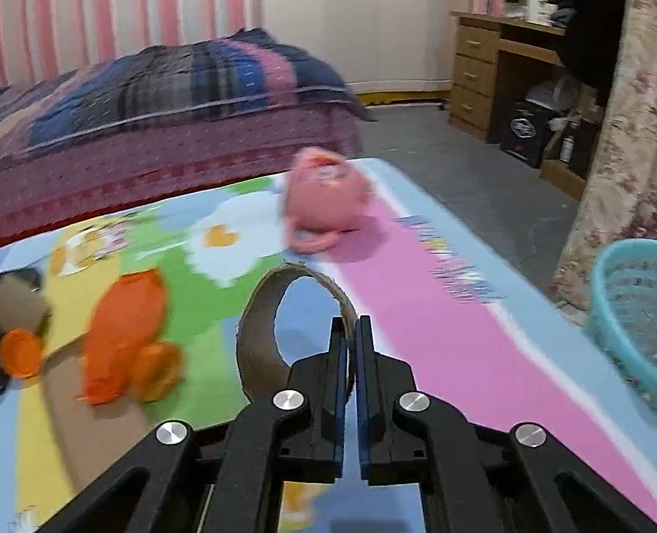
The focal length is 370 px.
Could you estimate how far the spot at pixel (132, 210) is from the camera? No need to be exact. Reply in plain English.
Answer:
The depth is 407 mm.
distance from camera to the spot at pixel (282, 141)? No need to be exact. Reply in plain English.
Answer:
The depth is 1045 mm.
Of the spot at pixel (569, 225) and the spot at pixel (603, 316), which one is farther from the camera? Reply in plain English.
Answer:
Probably the spot at pixel (569, 225).
